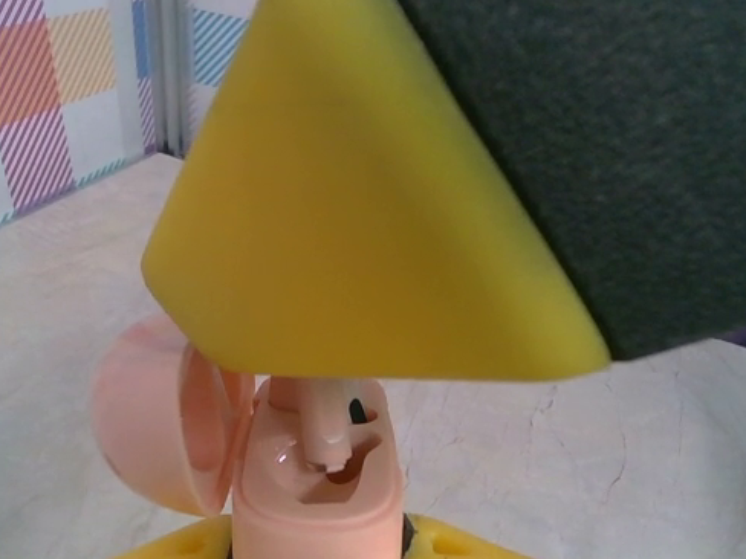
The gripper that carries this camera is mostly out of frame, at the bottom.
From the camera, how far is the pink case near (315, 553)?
6.6 cm
